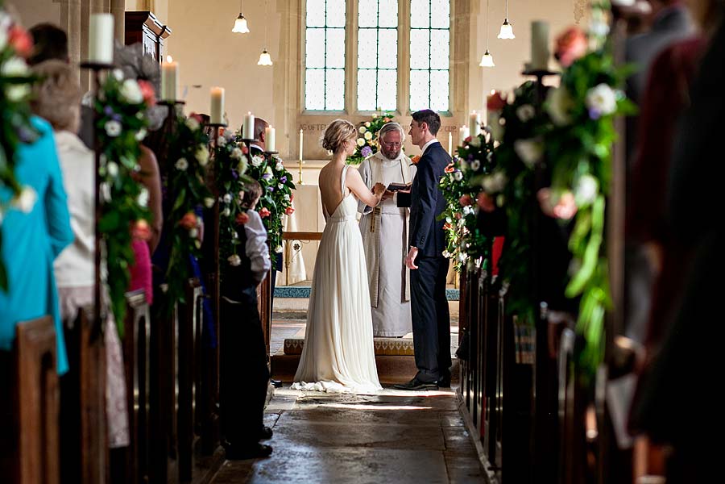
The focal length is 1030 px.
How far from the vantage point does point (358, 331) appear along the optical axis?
702 centimetres

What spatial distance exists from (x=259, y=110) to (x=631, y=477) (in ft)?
39.6

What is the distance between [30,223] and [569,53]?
1.42 m

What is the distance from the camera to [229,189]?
196 inches

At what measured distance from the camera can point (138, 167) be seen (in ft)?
11.9

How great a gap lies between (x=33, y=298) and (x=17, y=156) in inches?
21.3

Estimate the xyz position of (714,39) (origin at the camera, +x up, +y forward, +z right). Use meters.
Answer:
(0.35, 1.76, 0.60)

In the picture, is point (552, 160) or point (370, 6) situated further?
point (370, 6)

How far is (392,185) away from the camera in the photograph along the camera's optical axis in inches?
307

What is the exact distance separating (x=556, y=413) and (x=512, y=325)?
58cm

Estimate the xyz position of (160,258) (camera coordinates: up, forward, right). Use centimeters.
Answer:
(-7, 412, -80)

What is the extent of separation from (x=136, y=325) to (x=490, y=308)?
180 centimetres

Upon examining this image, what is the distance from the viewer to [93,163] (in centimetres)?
304

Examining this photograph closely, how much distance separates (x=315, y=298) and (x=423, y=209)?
0.96 m

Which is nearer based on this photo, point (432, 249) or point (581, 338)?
point (581, 338)

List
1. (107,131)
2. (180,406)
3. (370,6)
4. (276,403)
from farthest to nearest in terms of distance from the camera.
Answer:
(370,6)
(276,403)
(180,406)
(107,131)

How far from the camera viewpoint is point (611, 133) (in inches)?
90.7

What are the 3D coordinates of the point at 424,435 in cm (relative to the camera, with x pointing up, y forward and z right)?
(-105, 562, 34)

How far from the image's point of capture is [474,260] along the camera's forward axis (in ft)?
18.6

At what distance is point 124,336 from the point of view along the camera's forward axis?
3.33 metres

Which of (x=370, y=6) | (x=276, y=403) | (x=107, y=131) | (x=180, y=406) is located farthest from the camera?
(x=370, y=6)

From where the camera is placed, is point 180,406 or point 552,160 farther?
point 180,406

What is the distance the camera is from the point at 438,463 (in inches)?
195
